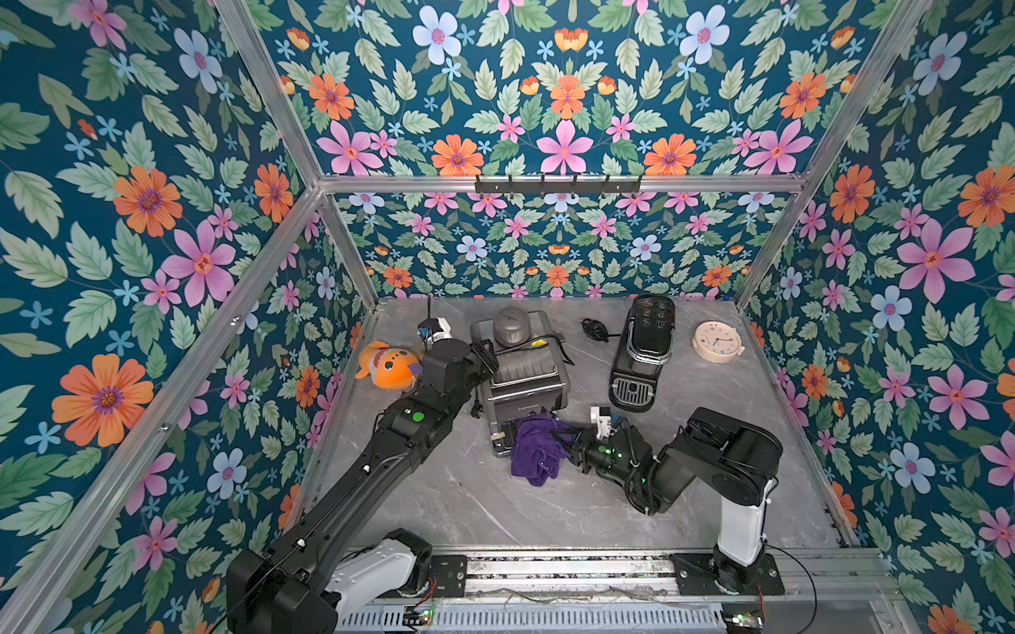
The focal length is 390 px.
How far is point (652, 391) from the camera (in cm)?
99.4
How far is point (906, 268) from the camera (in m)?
0.719
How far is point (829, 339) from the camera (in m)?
0.908
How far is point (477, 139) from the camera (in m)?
0.880
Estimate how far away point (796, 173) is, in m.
0.942
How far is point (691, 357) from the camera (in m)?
1.086
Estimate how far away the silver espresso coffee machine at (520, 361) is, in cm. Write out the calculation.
Physical size ~ 21.0 cm
Opposite edges: (515, 307), (526, 415)
Size in pixels = sqrt((526 - 515)**2 + (415 - 307)**2) = 109 px
Distance = focal length * physical size / size in pixels = 390 * 21.0 / 109 = 75.1 cm
